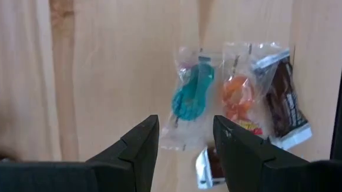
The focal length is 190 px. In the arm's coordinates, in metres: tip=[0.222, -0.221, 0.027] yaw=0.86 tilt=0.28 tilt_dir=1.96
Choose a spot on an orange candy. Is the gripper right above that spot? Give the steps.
Orange candy: pixel (239, 100)
Where the gripper would land: (179, 112)
Error right in the picture ≈ 0.047 m
Error up in the picture ≈ 0.009 m
Picture right, in the arm's axes = (cos(yaw), sin(yaw)) = (cos(0.86), sin(0.86)) = (0.652, 0.758)
Picture up, in the arm's axes = (-sin(yaw), cos(yaw)) = (-0.758, 0.652)
Move = error right × picture right + error up × picture up = 0.047 × (0.652, 0.758) + 0.009 × (-0.758, 0.652) = (0.024, 0.041) m
Target = tip + move = (0.222, -0.221) + (0.024, 0.041) = (0.246, -0.180) m
Length of the move = √(0.024² + 0.041²) = 0.048 m
Lined up (within 0.02 m)? 0.048 ≥ 0.02, so no
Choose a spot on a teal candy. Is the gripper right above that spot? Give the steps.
Teal candy: pixel (191, 93)
Where the gripper would land: (179, 112)
Error right in the picture ≈ 0.009 m
Error up in the picture ≈ 0.014 m
Picture right, in the arm's axes = (cos(yaw), sin(yaw)) = (cos(0.86), sin(0.86)) = (0.652, 0.758)
Picture up, in the arm's axes = (-sin(yaw), cos(yaw)) = (-0.758, 0.652)
Move = error right × picture right + error up × picture up = 0.009 × (0.652, 0.758) + 0.014 × (-0.758, 0.652) = (-0.005, 0.016) m
Target = tip + move = (0.222, -0.221) + (-0.005, 0.016) = (0.217, -0.205) m
Length of the move = √((-0.005)² + 0.016²) = 0.017 m
Lined up (within 0.02 m)? 0.017 < 0.02, so yes
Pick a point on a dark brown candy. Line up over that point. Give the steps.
Dark brown candy: pixel (284, 102)
Where the gripper would land: (179, 112)
Error right in the picture ≈ 0.083 m
Error up in the picture ≈ 0.007 m
Picture right, in the arm's axes = (cos(yaw), sin(yaw)) = (cos(0.86), sin(0.86)) = (0.652, 0.758)
Picture up, in the arm's axes = (-sin(yaw), cos(yaw)) = (-0.758, 0.652)
Move = error right × picture right + error up × picture up = 0.083 × (0.652, 0.758) + 0.007 × (-0.758, 0.652) = (0.049, 0.067) m
Target = tip + move = (0.222, -0.221) + (0.049, 0.067) = (0.271, -0.154) m
Length of the move = √(0.049² + 0.067²) = 0.083 m
Lined up before moving (within 0.02 m)? 0.083 ≥ 0.02, so no
